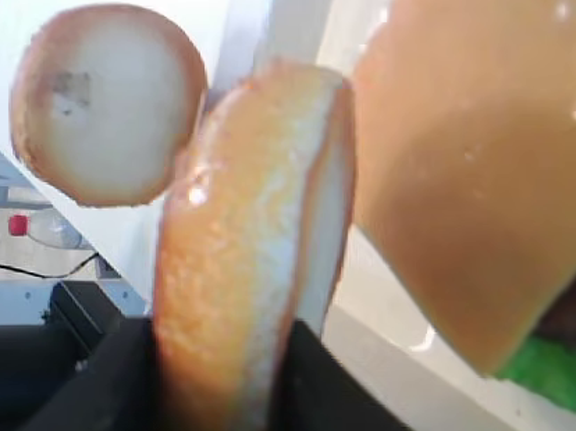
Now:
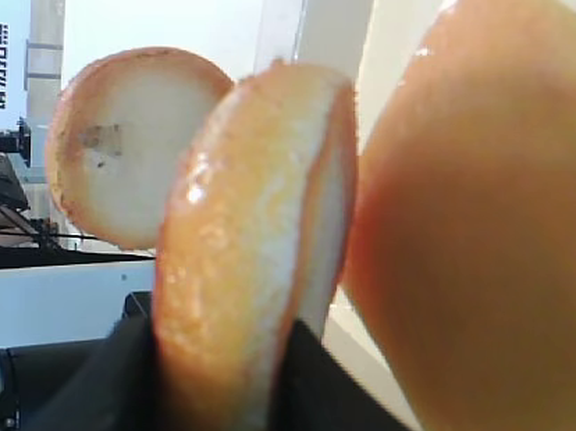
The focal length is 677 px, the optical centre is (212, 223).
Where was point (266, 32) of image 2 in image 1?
out of view
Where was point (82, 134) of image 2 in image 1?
[53, 78]
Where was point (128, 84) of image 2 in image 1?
[101, 36]
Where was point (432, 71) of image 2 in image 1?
out of view
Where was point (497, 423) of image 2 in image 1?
[485, 275]
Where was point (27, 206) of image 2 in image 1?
out of view
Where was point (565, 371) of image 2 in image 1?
[551, 213]
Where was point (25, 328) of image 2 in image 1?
out of view
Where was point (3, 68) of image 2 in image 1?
out of view
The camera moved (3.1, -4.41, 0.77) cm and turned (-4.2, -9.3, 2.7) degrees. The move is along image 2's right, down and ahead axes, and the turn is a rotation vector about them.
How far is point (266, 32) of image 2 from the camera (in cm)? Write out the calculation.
In image 1: out of view, so can't triangulate
Depth by eye ≈ 26.6 cm
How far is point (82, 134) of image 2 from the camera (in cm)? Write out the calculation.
In image 1: (53, 78)
Lens distortion: small
Without the rotation = (53, 78) rotated by (4.2, 9.3, -2.7) degrees = (156, 35)
Parallax in y = 35 - 134 = -99 px
Pixels from centre = 35 - 223 = -188 px
Depth = (focal length × move down - pixels from centre × move ahead) / parallax = (677 × (-4.41) - (-188) × 0.77) / (-99) = (-2985.57 - (-144.76)) / (-99) = -2840.81 / (-99) = 28.7 cm
